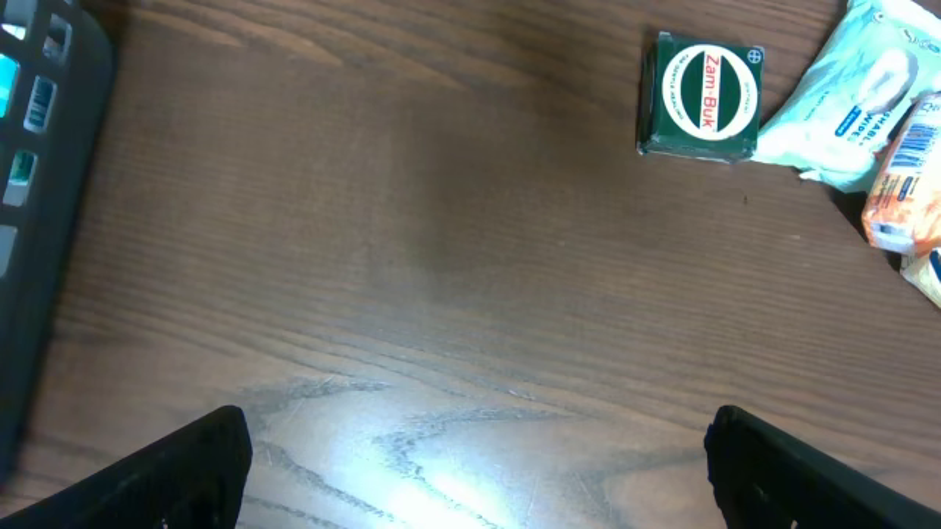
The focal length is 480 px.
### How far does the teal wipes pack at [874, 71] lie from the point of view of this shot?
About 263 millimeters from the camera.

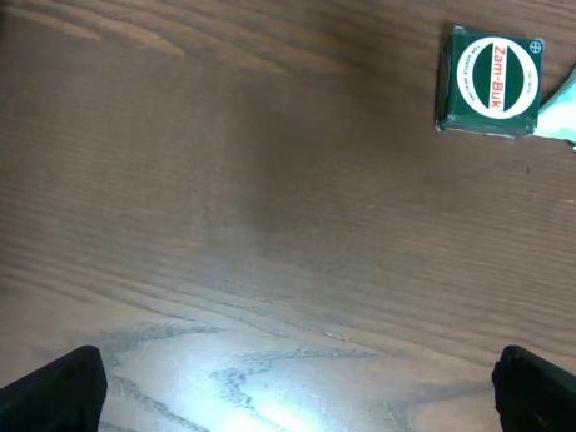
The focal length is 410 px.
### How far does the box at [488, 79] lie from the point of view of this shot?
About 262 millimeters from the camera.

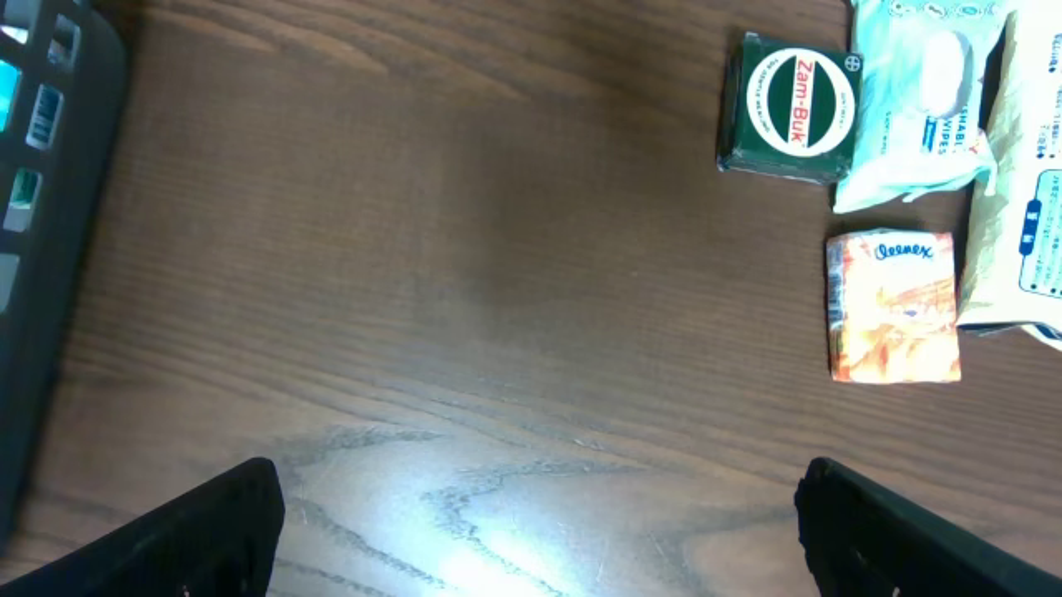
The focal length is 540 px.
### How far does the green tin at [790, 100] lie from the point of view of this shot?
About 265 millimeters from the camera.

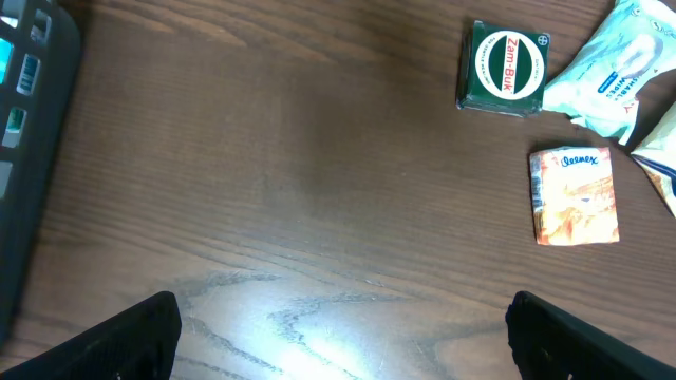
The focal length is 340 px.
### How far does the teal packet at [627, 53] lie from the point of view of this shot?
About 263 millimeters from the camera.

